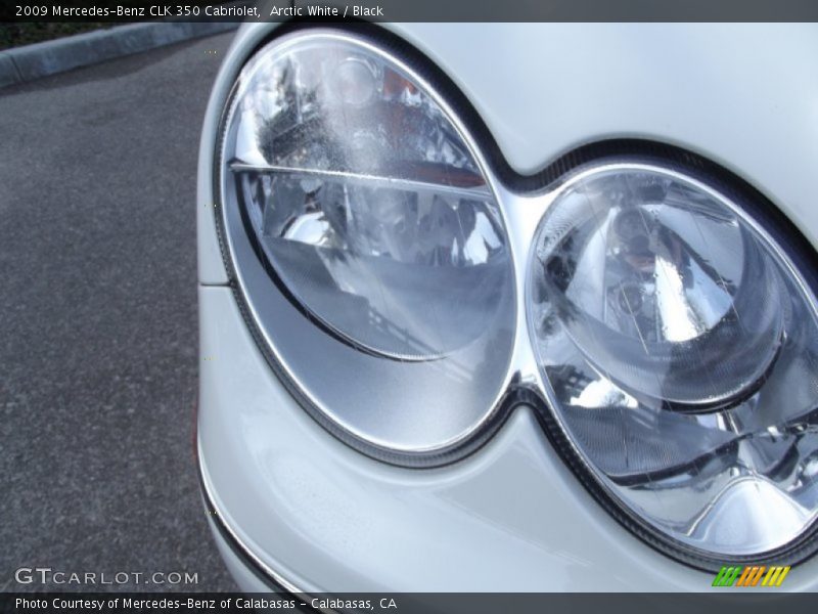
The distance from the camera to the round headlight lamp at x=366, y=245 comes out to 591 millimeters.
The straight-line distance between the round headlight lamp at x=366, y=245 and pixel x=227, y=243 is 82 millimeters.
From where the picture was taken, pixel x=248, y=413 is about 584 millimeters away.
